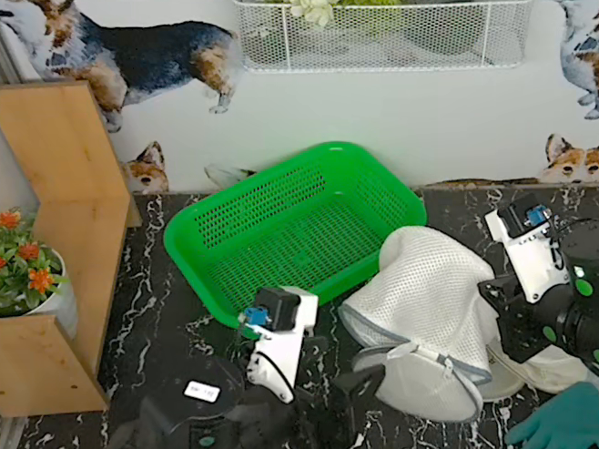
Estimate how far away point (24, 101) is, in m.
1.00
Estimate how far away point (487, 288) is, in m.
0.70
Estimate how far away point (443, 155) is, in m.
1.23
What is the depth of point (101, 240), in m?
1.09
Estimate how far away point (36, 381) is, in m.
0.90
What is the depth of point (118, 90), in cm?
110.7
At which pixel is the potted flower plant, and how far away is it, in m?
(5, 270), 0.842 m
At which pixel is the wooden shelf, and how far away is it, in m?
(46, 361), 0.857 m
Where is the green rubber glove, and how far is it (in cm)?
(579, 416), 94.5 cm
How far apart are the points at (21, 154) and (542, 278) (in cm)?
84.4
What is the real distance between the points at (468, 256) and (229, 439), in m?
0.32
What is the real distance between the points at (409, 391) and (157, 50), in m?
0.66
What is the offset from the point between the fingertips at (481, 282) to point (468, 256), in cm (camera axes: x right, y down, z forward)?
-1.6, -2.8, -1.6
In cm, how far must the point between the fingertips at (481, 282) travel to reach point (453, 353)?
8.4
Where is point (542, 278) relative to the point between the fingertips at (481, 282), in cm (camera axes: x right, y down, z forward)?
3.9, -0.9, -10.0
